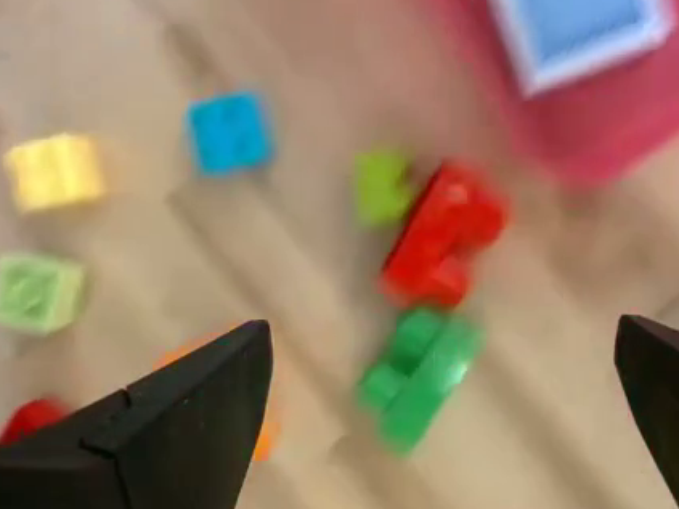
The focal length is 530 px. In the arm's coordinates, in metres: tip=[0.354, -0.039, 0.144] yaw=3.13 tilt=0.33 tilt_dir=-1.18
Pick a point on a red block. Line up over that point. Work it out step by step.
Red block: at (458, 219)
Going straight down, the gripper lands at: (468, 282)
Error right in the image ~ -0.005 m
Error up in the image ~ 0.029 m
Image right, in the arm's axes = (cos(yaw), sin(yaw)) = (cos(3.13), sin(3.13)) = (-1.000, 0.012)
Image up, in the arm's axes = (-sin(yaw), cos(yaw)) = (-0.012, -1.000)
Move = error right * image right + error up * image up = -0.005 * (-1.000, 0.012) + 0.029 * (-0.012, -1.000) = (0.005, -0.029) m
New position = tip + move = (0.354, -0.039) + (0.005, -0.029) = (0.359, -0.068) m
Distance to move = sqrt(0.005**2 + (-0.029)**2) = 0.029 m
Lined up before the move (within 0.02 m)? 0.029 >= 0.02, so no
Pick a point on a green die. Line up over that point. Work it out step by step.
Green die: at (40, 280)
Going straight down, the gripper lands at: (468, 282)
Error right in the image ~ -0.211 m
Error up in the image ~ -0.001 m
Image right, in the arm's axes = (cos(yaw), sin(yaw)) = (cos(3.13), sin(3.13)) = (-1.000, 0.012)
Image up, in the arm's axes = (-sin(yaw), cos(yaw)) = (-0.012, -1.000)
Move = error right * image right + error up * image up = -0.211 * (-1.000, 0.012) + (-0.001) * (-0.012, -1.000) = (0.211, -0.002) m
New position = tip + move = (0.354, -0.039) + (0.211, -0.002) = (0.565, -0.041) m
Distance to move = sqrt(0.211**2 + (-0.002)**2) = 0.211 m
Lined up before the move (within 0.02 m)? 0.211 >= 0.02, so no
